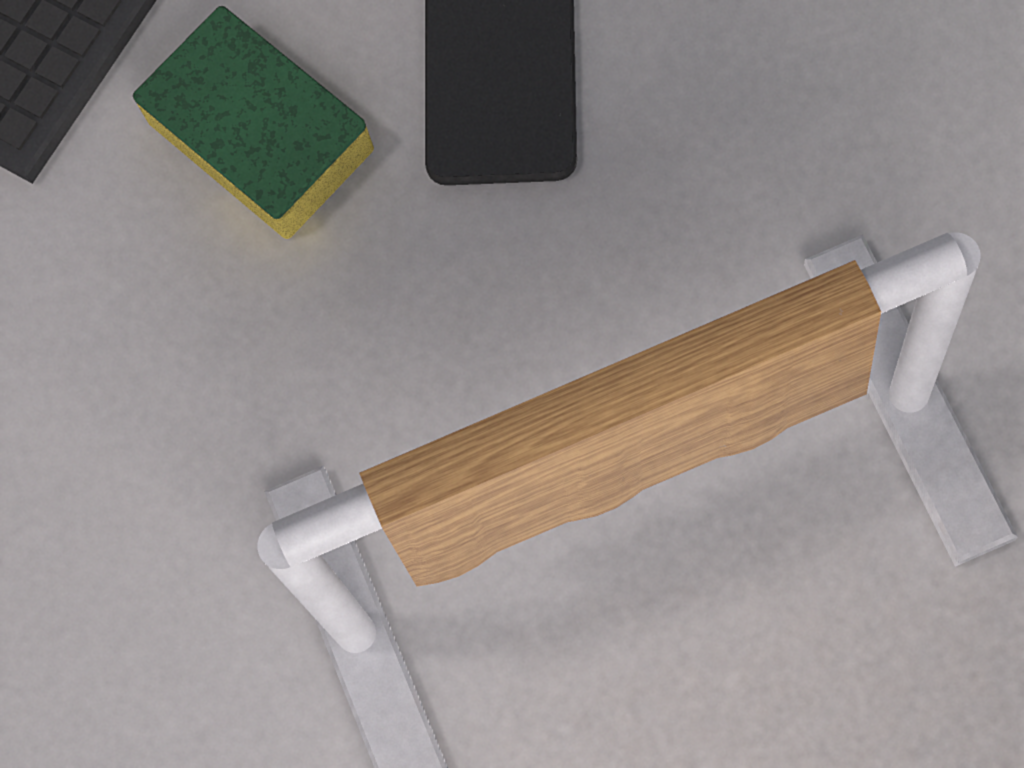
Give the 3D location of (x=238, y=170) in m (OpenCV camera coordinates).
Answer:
(-0.131, -0.102, 1.021)

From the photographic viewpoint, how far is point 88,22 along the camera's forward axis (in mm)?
1072

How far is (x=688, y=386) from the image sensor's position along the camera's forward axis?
2.601 ft

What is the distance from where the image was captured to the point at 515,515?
2.761 ft

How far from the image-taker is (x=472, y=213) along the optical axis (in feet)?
3.413

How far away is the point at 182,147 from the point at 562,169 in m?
0.187

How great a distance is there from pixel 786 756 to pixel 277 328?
315mm

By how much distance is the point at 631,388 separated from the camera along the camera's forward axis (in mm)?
793

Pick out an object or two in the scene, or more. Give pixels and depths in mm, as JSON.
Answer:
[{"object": "sponge", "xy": [254, 121], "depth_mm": 1027}]

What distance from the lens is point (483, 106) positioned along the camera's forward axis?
1.047 meters

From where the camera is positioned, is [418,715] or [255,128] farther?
[255,128]

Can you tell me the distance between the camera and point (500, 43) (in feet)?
3.467

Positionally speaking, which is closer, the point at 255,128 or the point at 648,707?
the point at 648,707

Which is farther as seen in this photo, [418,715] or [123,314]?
[123,314]

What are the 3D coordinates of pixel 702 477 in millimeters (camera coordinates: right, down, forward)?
(89, 43, 993)

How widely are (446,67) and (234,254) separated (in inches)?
5.49

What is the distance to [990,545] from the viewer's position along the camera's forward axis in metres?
0.961

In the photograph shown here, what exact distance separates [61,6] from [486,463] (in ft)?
1.382
